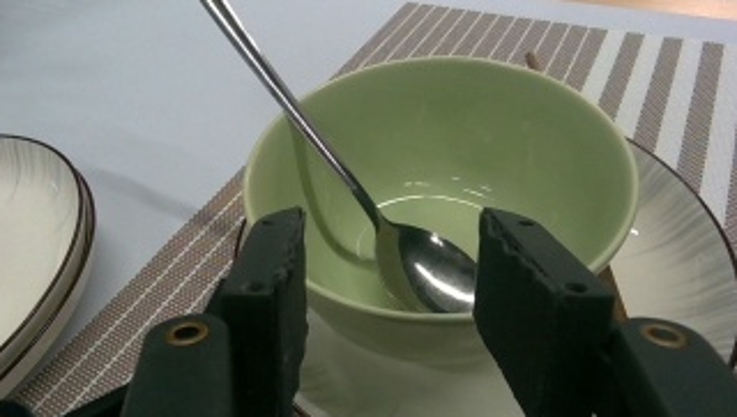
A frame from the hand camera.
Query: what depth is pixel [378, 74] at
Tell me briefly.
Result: 8.0in.
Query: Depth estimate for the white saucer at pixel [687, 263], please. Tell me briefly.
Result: Roughly 7.4in.
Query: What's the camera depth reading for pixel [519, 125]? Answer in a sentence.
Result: The camera is 7.8in from pixel [519, 125].
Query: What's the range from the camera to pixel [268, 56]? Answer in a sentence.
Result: The camera is 14.5in from pixel [268, 56].
